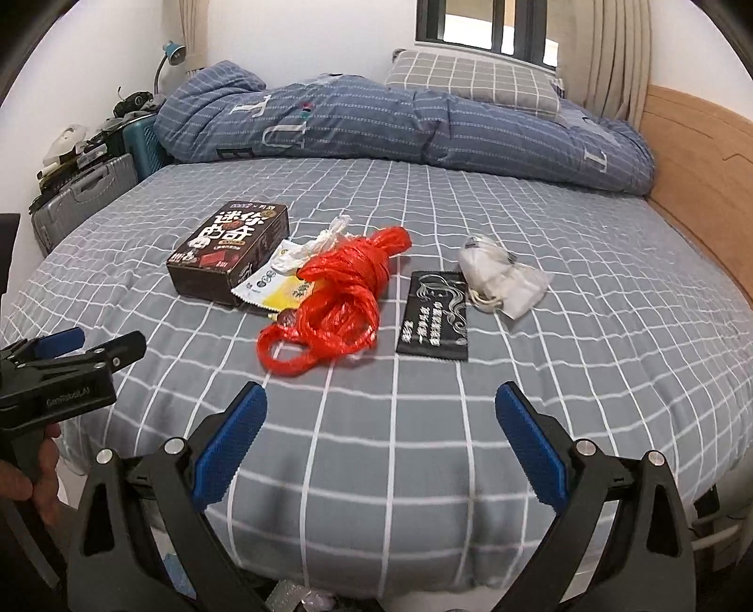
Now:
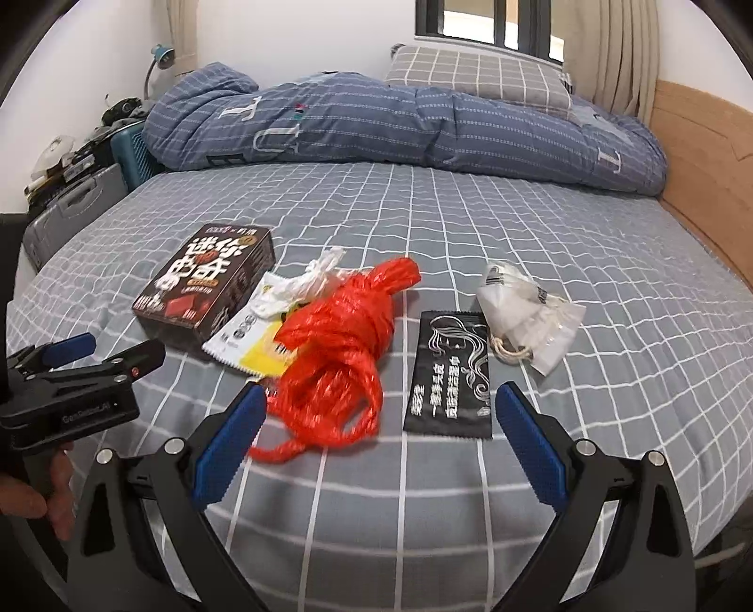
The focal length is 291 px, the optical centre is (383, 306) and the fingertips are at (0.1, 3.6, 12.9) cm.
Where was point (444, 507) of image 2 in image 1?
[429, 407]
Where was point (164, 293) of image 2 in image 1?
[197, 250]
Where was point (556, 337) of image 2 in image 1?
[522, 290]
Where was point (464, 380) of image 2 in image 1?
[445, 319]
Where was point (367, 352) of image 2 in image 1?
[368, 289]
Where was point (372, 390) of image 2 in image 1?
[371, 312]
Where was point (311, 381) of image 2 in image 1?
[323, 312]
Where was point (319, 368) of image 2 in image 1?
[330, 301]
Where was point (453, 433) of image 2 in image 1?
[436, 356]
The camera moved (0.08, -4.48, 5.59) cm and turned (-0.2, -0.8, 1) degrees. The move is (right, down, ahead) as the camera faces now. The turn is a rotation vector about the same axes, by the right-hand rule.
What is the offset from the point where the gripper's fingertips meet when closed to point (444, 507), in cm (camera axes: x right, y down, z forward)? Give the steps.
Same point in image 1: (429, 407)
Lens distortion: too large to triangulate
Depth: about 13.3 cm
Right of the camera: about 3.5 cm
Down from the camera: about 11.3 cm
Offset = (right, down, depth) - fingertips = (3.5, 11.3, 13.3) - (0.1, 3.6, 12.9) = (3.4, 7.7, 0.4) cm
Between the fingers? no
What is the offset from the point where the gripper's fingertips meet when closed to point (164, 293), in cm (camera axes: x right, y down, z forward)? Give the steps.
Same point in image 1: (197, 250)
Lens distortion: too large to triangulate
Depth: about 20.4 cm
Right of the camera: about -19.5 cm
Down from the camera: about -1.2 cm
Offset = (right, down, depth) - fingertips = (-19.5, -1.2, 20.4) - (0.1, 3.6, 12.9) = (-19.6, -4.8, 7.5) cm
Between the fingers? no
